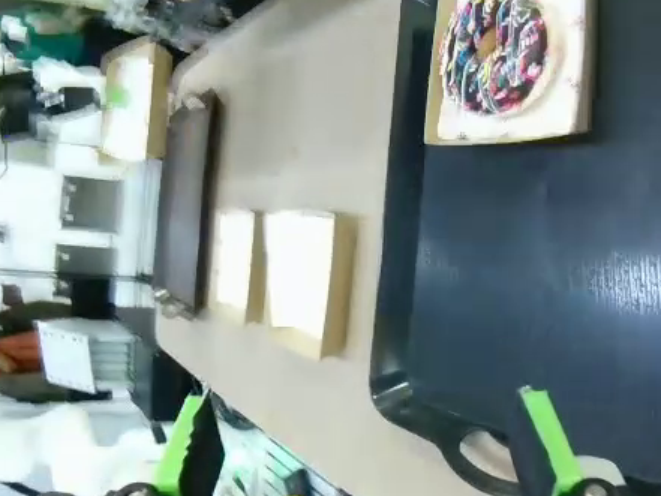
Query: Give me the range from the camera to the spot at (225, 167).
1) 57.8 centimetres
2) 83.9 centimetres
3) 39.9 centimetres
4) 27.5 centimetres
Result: 2)
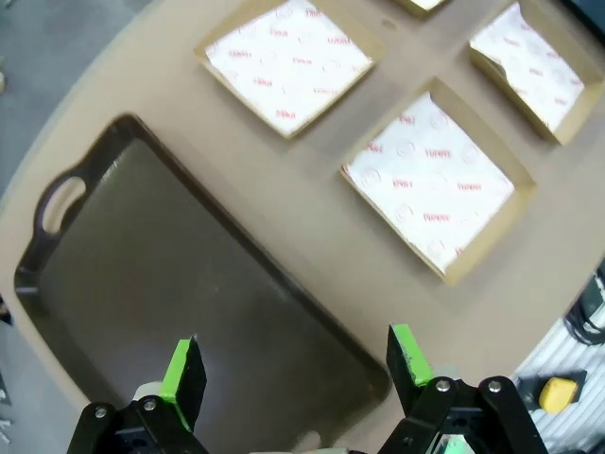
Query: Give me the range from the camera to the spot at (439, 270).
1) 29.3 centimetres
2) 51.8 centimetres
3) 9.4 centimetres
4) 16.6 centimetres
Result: 1)
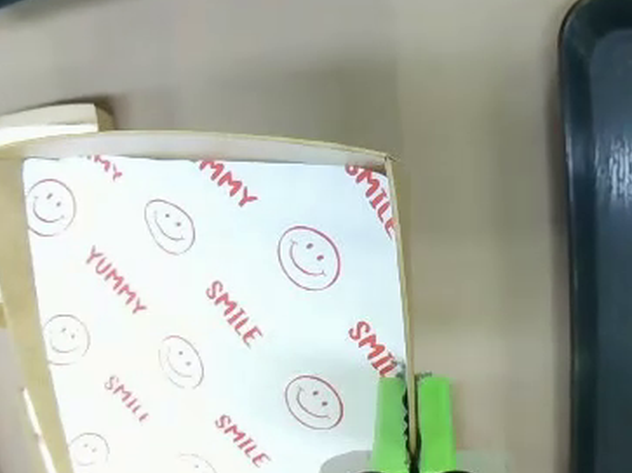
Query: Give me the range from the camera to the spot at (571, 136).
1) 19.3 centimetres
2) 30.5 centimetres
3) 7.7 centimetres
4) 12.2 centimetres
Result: 2)
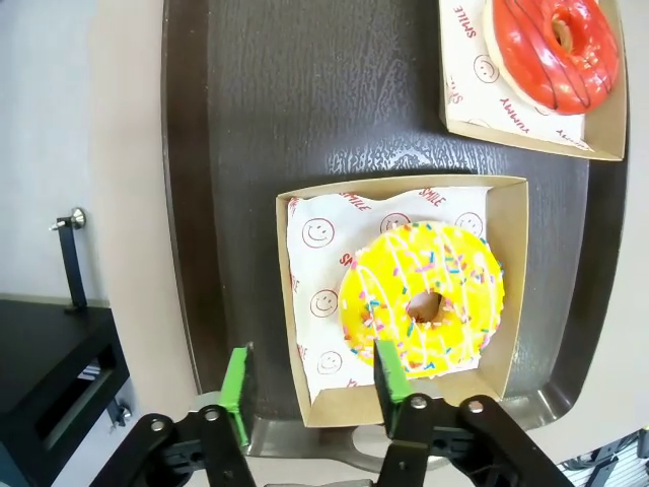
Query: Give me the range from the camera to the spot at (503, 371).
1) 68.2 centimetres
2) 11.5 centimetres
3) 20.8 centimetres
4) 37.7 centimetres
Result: 3)
